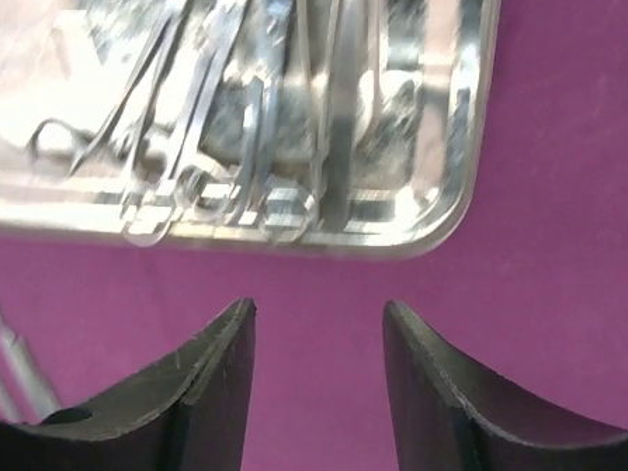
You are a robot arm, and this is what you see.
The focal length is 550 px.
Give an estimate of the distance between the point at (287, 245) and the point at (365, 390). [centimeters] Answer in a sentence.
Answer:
Measured in 3D, the distance from the point at (287, 245) to the point at (365, 390) is 10.3 cm.
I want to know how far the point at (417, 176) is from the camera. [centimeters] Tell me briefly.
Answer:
The depth at the point at (417, 176) is 22.0 cm.
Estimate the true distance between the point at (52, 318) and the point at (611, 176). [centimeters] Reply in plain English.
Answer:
Straight-line distance, the point at (52, 318) to the point at (611, 176): 28.7 cm.
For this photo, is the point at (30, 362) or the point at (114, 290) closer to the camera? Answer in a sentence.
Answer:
Of the point at (30, 362) and the point at (114, 290), nearest the camera position is the point at (114, 290).
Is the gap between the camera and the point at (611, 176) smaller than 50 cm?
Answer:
Yep
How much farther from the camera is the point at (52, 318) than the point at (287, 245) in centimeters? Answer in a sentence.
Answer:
The extra depth of the point at (52, 318) over the point at (287, 245) is 6.0 cm.
